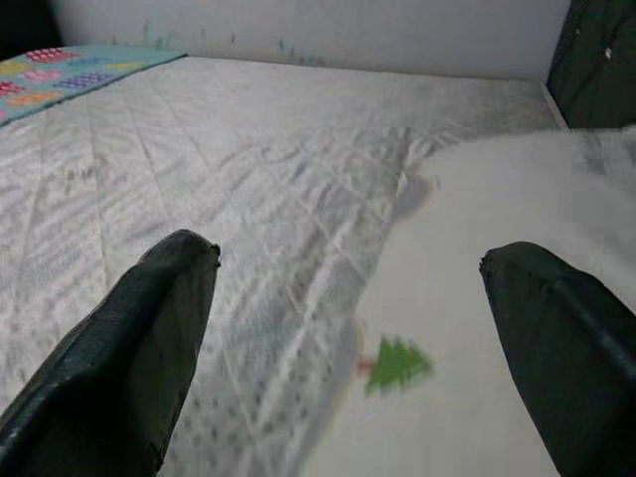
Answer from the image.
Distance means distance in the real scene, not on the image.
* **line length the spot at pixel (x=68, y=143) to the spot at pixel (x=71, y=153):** 6.4 cm
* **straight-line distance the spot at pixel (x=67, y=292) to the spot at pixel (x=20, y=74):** 123.6 cm
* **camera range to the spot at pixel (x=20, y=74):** 134.0 cm
